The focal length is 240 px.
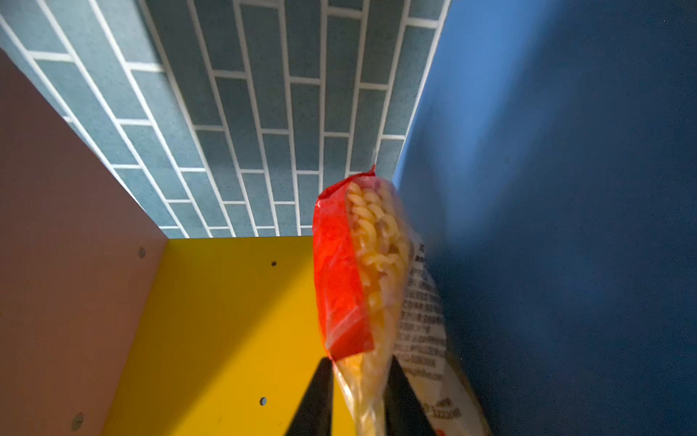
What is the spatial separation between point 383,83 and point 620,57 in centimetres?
26.3

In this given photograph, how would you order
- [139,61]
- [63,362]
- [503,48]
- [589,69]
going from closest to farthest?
1. [589,69]
2. [503,48]
3. [63,362]
4. [139,61]

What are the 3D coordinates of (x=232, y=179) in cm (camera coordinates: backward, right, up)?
(-36.8, -18.2, 6.5)

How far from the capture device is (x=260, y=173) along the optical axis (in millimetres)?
365

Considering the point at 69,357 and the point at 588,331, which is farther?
the point at 69,357

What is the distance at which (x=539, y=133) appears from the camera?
8.6 centimetres

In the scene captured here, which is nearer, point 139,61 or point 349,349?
point 349,349

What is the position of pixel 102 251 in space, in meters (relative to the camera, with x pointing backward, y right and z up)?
(-0.201, -0.207, -0.020)

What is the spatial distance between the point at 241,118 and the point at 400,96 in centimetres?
20.1

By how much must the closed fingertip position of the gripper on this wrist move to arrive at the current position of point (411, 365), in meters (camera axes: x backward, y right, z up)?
(-0.012, 0.026, -0.006)

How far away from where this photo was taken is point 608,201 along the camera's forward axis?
0.066m

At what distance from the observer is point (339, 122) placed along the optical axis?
0.323 metres

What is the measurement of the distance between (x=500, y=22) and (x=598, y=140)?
66 millimetres

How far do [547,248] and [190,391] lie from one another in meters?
0.280

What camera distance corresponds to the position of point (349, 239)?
108mm

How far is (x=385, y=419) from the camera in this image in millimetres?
79

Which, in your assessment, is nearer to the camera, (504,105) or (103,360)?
(504,105)

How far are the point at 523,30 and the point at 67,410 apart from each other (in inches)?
13.05

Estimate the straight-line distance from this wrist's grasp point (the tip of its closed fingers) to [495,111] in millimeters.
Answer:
116

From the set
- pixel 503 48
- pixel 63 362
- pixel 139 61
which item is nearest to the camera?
pixel 503 48

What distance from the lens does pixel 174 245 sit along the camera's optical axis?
0.927 feet

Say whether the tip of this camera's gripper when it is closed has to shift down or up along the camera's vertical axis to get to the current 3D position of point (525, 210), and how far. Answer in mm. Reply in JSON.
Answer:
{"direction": "up", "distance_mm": 56}

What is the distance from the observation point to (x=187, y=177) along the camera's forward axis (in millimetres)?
357

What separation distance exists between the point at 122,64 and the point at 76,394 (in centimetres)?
28.0

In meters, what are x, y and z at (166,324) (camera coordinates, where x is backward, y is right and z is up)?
(-0.240, -0.184, -0.090)

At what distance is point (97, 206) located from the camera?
19.7 cm

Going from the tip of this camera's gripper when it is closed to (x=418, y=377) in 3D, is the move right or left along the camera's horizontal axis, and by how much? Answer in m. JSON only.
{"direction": "right", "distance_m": 0.029}
